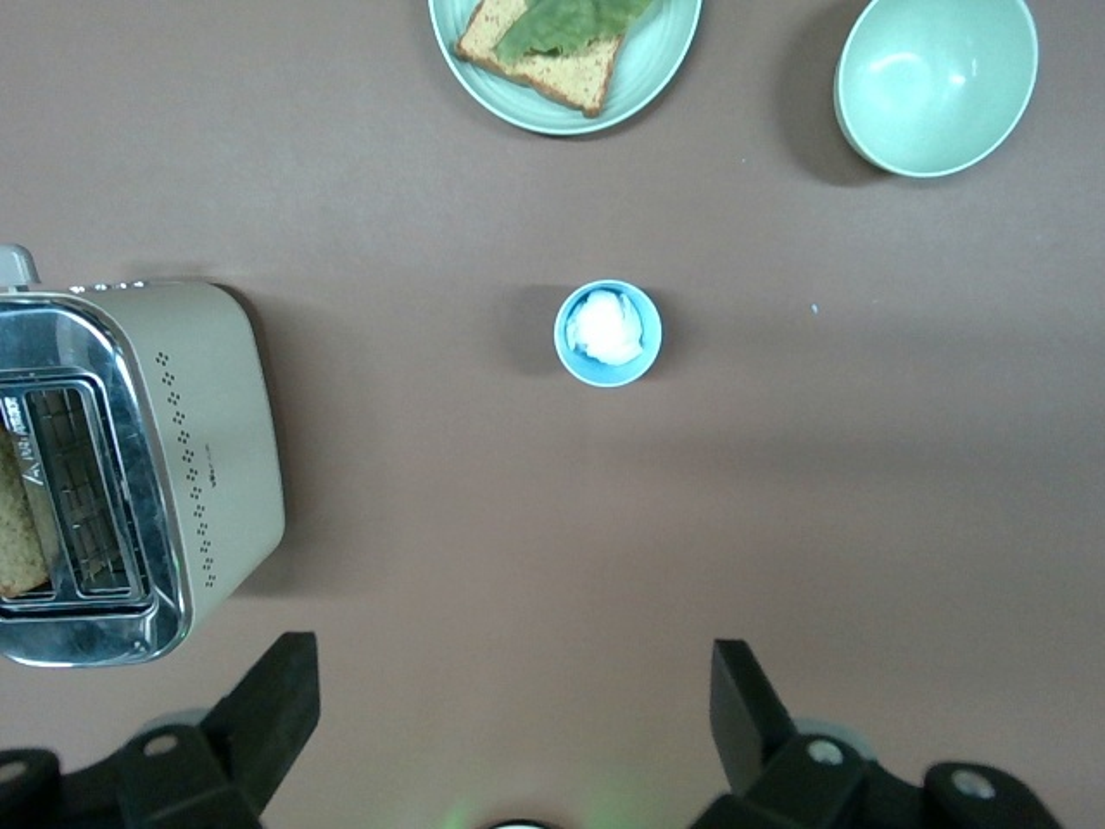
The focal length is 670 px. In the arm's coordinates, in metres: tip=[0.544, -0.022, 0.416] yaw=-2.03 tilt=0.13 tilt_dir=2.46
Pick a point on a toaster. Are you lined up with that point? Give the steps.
Toaster: at (140, 448)
Going straight down, the gripper lands at: (559, 389)
Offset right in the image: about -0.256 m
Offset up in the image: about -0.004 m
Image right, in the arm's axes = (cos(yaw), sin(yaw)) = (cos(-2.03), sin(-2.03)) = (-0.443, -0.896)
Image up, in the arm's axes = (-sin(yaw), cos(yaw)) = (0.896, -0.443)
Move = offset right * image right + offset up * image up = -0.256 * (-0.443, -0.896) + (-0.004) * (0.896, -0.443) = (0.110, 0.231) m
New position = tip + move = (0.544, -0.022) + (0.110, 0.231) = (0.654, 0.209) m
Length of the move = sqrt(0.110^2 + 0.231^2) = 0.256 m
Lined up (within 0.02 m)? 0.256 >= 0.02, so no
